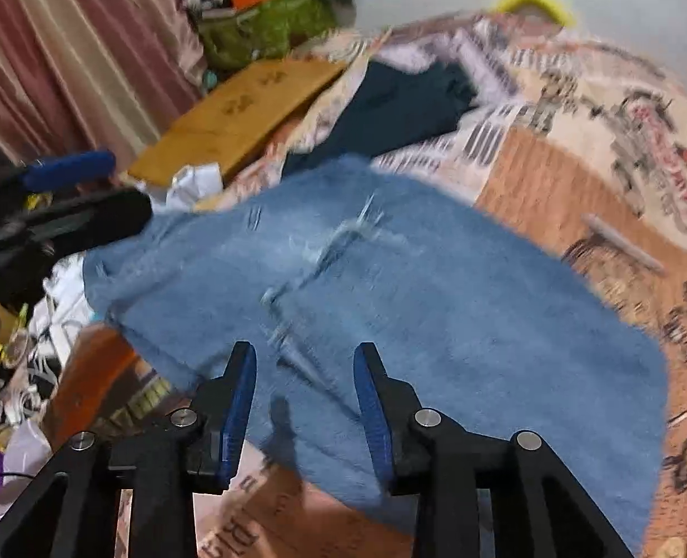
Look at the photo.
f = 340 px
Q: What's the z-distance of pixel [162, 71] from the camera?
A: I'd estimate 126.8 cm.
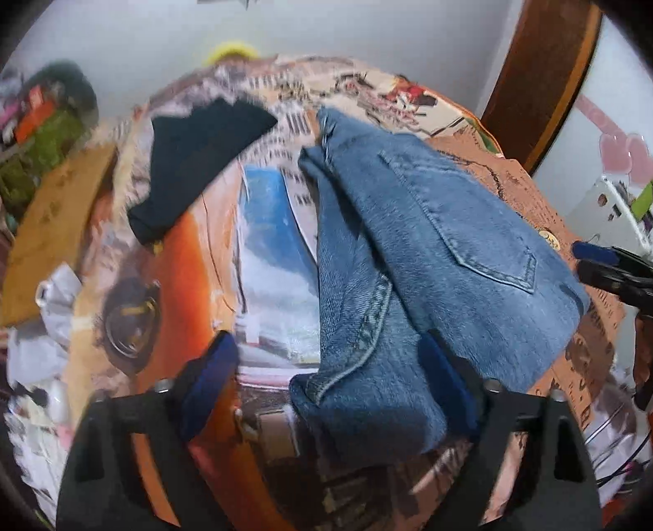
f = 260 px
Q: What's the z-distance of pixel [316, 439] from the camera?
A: I'd estimate 9.5 cm.
